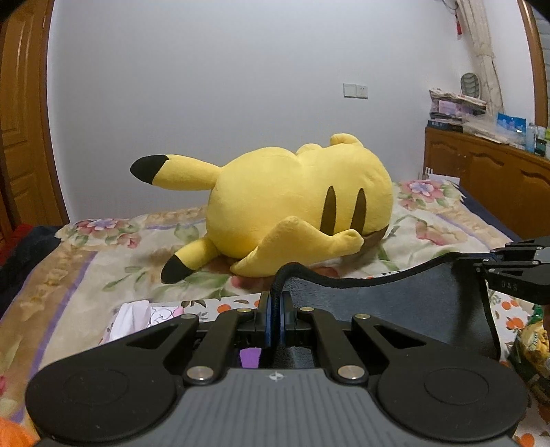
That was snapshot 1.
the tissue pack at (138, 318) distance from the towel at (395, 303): 264 mm
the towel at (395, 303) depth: 215 mm
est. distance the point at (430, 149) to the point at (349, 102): 703 mm
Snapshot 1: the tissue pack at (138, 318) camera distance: 238 mm
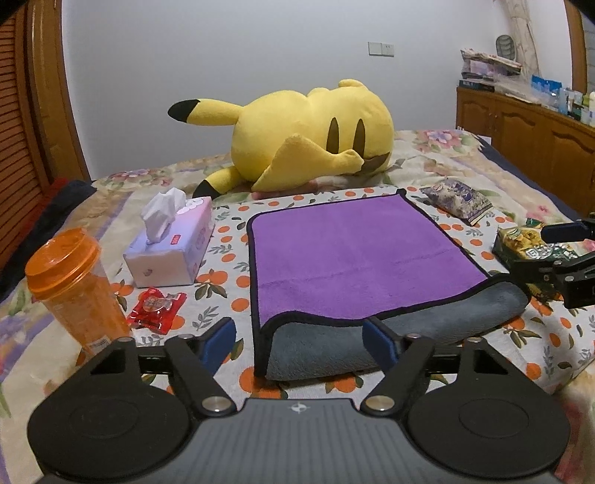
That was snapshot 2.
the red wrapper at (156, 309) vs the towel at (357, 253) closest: the red wrapper
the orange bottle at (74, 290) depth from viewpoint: 167 mm
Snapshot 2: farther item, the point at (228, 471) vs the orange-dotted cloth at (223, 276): the orange-dotted cloth at (223, 276)
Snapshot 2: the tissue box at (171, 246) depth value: 308 mm
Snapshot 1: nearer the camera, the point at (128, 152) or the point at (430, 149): the point at (128, 152)
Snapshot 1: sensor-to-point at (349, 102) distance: 1376 mm
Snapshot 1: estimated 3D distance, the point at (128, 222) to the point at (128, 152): 864 mm
